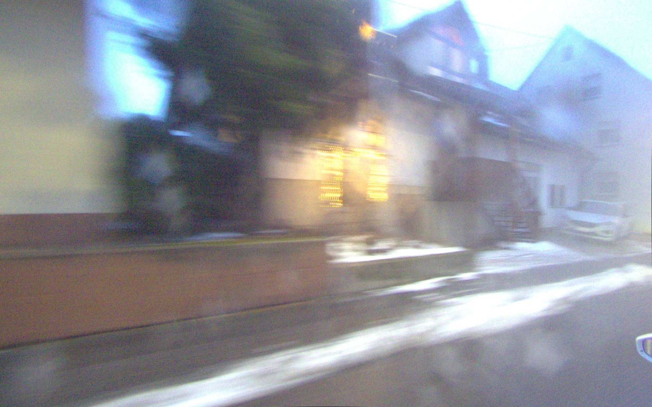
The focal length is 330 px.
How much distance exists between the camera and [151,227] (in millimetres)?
5041

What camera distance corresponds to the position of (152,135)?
4.92 meters

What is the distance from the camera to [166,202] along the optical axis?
4.79 metres

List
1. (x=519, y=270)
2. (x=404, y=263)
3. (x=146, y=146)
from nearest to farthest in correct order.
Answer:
(x=146, y=146) → (x=404, y=263) → (x=519, y=270)

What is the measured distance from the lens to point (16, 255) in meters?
3.09

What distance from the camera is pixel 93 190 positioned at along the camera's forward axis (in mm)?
4203

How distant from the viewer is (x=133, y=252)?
140 inches

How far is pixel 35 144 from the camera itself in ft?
12.6

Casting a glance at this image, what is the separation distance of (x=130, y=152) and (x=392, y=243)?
449cm

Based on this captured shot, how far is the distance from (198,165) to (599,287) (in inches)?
292

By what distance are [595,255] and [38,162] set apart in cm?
1237

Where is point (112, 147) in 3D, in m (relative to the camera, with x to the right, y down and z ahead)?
(-2.90, -0.76, 4.49)

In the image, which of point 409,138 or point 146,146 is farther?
point 409,138

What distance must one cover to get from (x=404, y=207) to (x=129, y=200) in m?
7.00

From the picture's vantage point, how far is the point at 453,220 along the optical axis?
1050cm

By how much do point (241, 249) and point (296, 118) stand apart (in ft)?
6.59

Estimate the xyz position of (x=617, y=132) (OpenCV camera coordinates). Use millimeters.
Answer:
(15711, -3826, 18206)

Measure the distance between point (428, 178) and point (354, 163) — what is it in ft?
9.60

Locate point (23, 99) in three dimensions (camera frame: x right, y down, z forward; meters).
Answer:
(-3.43, -1.15, 3.77)

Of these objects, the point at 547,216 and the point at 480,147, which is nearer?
the point at 480,147

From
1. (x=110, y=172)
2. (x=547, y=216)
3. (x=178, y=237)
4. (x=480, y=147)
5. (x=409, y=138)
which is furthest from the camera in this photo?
(x=547, y=216)

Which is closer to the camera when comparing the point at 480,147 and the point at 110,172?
the point at 110,172

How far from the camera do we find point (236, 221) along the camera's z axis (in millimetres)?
5205
